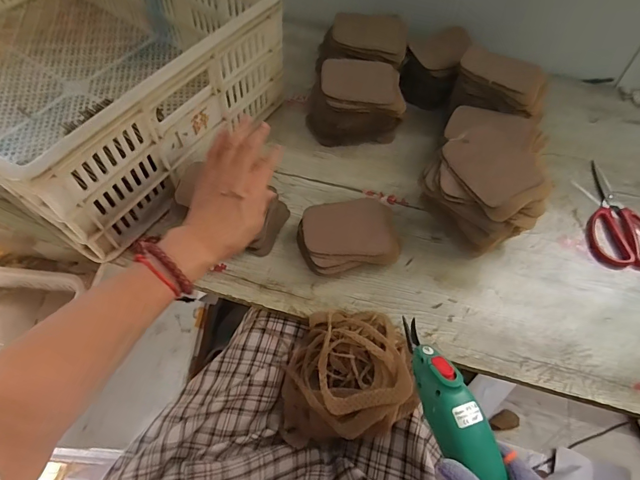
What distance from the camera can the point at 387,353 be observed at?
43.1 cm

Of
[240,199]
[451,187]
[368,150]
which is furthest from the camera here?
[368,150]

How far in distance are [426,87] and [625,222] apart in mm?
381

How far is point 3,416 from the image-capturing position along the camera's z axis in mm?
267

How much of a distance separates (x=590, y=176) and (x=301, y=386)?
0.569m

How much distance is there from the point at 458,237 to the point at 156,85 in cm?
43.5

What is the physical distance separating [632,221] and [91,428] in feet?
3.702

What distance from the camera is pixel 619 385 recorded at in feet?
1.520

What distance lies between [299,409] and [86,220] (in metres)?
0.329

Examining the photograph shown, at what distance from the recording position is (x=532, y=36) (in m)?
0.773

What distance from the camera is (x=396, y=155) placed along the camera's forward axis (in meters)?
0.638

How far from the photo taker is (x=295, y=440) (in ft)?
1.466

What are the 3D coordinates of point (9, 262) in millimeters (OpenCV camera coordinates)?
(-930, 67, 1144)

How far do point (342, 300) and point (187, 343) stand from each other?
605 millimetres

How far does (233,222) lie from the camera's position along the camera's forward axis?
1.263 ft

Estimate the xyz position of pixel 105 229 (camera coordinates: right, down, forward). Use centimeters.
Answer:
(-26.3, -1.3, 46.8)

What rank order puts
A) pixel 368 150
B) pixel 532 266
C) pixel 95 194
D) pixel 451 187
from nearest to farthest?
pixel 95 194
pixel 451 187
pixel 532 266
pixel 368 150

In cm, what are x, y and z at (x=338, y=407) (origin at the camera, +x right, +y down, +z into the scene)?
(2.0, 17.9, 40.7)

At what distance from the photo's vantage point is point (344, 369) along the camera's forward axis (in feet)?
1.416

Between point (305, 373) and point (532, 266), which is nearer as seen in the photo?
point (305, 373)

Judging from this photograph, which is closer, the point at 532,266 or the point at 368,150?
the point at 532,266

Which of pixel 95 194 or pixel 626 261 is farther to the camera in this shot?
pixel 626 261

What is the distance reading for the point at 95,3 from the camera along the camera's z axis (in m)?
0.818
